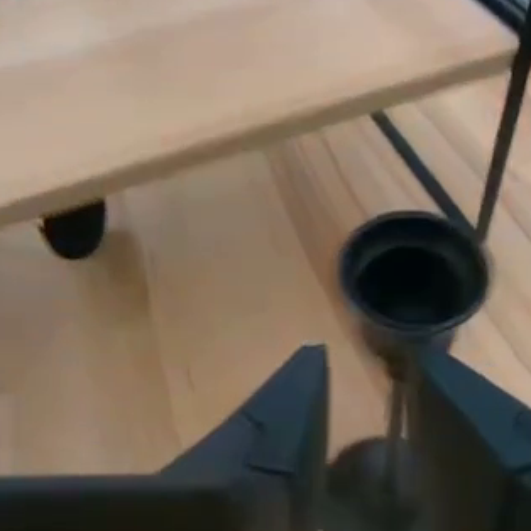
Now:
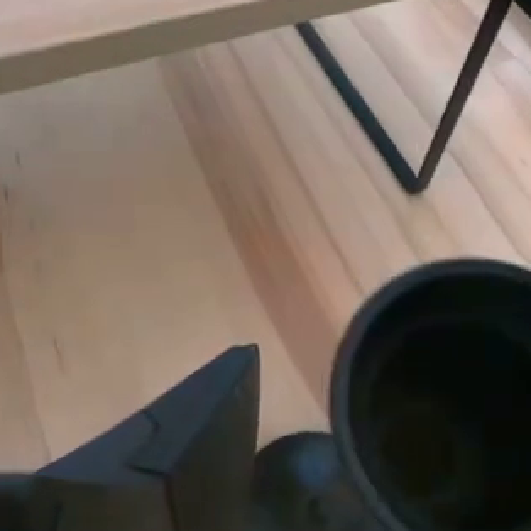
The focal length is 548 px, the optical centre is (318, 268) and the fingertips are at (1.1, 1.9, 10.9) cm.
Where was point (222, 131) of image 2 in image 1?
[314, 204]
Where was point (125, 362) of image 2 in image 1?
[238, 384]
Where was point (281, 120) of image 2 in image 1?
[362, 192]
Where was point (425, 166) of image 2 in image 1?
[481, 220]
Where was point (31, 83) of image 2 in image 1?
[167, 173]
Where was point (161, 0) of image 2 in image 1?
[264, 110]
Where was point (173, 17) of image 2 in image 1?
[267, 120]
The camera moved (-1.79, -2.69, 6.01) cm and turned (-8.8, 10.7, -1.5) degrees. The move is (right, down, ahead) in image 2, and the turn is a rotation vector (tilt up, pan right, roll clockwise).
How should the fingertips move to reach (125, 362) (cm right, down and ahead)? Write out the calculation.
Same point in image 1: (238, 384)
Lens distortion: small
With the camera's turn undone = (238, 384) rotated by (8.8, -10.7, 1.5) degrees = (130, 298)
Parallax in y = 298 - 362 = -64 px
Pixels from centre = 298 - 268 = 30 px
Depth = (focal length · move down - pixels from centre · move ahead) / parallax = (548 · (-2.69) - 30 · 6.01) / (-64) = (-1474.12 - 180.3) / (-64) = -1654.42 / (-64) = 25.9 cm
Right of the camera = (x - centre x) · depth / focal length = (125 - 318) · 25.9 / 548 = -9.1 cm
Down from the camera = (y - centre y) · depth / focal length = (362 - 268) · 25.9 / 548 = 4.4 cm
From the fingertips = (right, down, depth) - fingertips = (-9.1, 4.4, 25.9) - (1.1, 1.9, 10.9) = (-10.2, 2.5, 15.0) cm
Between the fingers? no
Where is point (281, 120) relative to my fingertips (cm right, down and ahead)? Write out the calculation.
Same point in image 1: (362, 192)
Lens distortion: small
With the camera's turn undone = (362, 192) rotated by (8.8, -10.7, 1.5) degrees = (262, 103)
Parallax in x = 262 - 281 = -19 px
Pixels from centre = 262 - 318 = -56 px
Depth = (focal length · move right - pixels from centre · move ahead) / parallax = (548 · (-1.79) - (-56) · 6.01) / (-19) = (-980.92 - (-336.56)) / (-19) = -644.36 / (-19) = 33.9 cm
Right of the camera = (x - centre x) · depth / focal length = (281 - 318) · 33.9 / 548 = -2.3 cm
Down from the camera = (y - centre y) · depth / focal length = (120 - 268) · 33.9 / 548 = -9.2 cm
From the fingertips = (right, down, depth) - fingertips = (-2.3, -9.2, 33.9) - (1.1, 1.9, 10.9) = (-3.4, -11.1, 23.0) cm
Between the fingers? no
